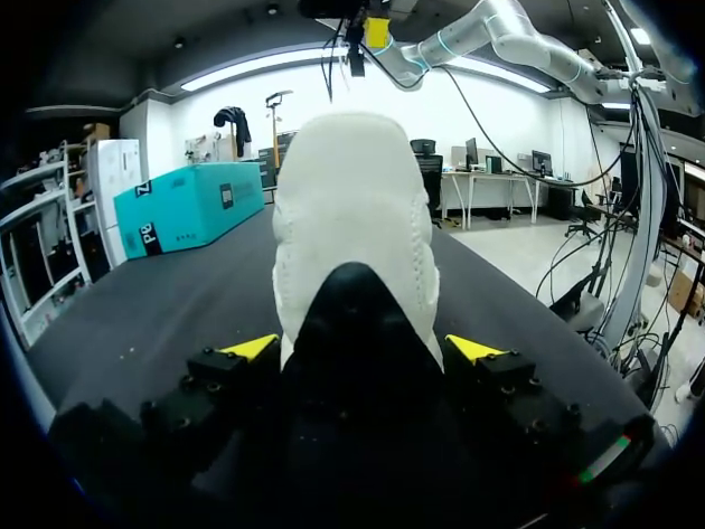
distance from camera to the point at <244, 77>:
2.31 m.
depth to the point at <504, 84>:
2.43 m.
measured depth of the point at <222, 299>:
0.20 m.
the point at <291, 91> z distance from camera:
1.99 m.
